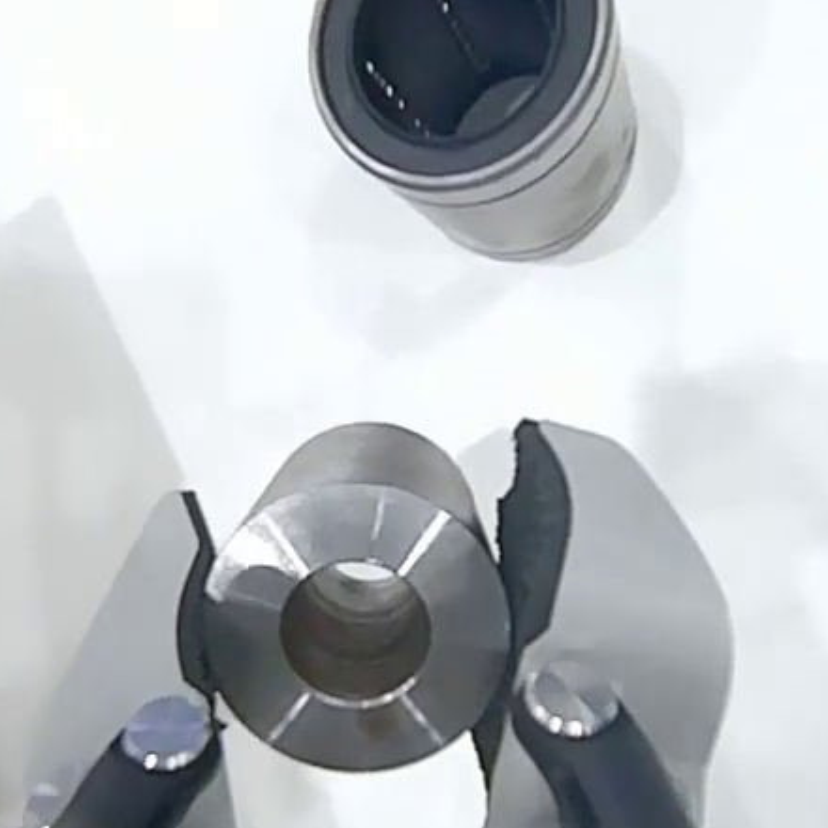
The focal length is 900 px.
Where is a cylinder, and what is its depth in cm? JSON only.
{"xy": [467, 53], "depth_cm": 18.8}
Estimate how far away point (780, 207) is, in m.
0.19
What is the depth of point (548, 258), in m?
0.21
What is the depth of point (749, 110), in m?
0.19
